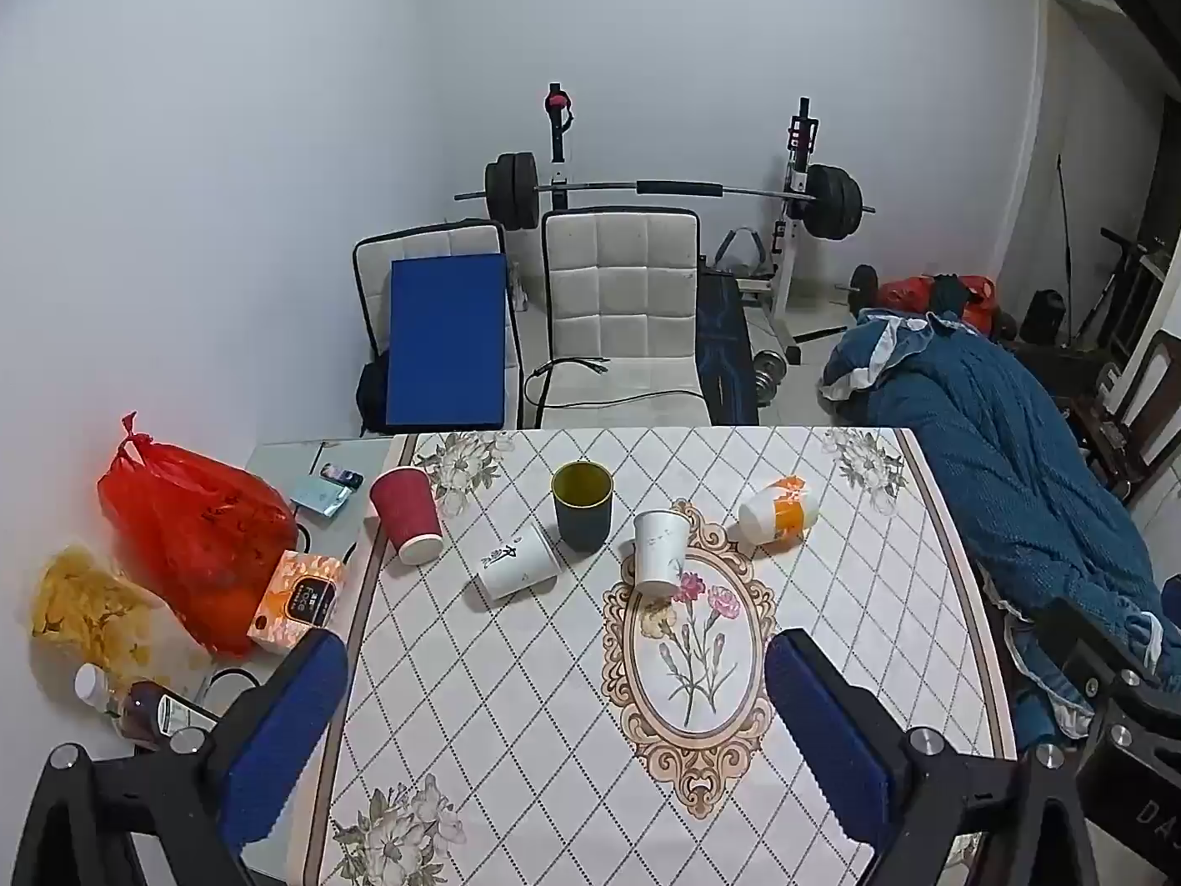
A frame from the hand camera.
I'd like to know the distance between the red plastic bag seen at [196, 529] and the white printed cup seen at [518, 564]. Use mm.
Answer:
405
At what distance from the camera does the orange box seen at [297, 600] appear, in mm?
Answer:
562
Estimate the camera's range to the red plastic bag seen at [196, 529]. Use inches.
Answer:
20.3
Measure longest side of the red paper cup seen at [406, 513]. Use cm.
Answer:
12.9
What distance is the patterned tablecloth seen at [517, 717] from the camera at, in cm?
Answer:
51.2
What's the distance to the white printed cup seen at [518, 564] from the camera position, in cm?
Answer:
57.6
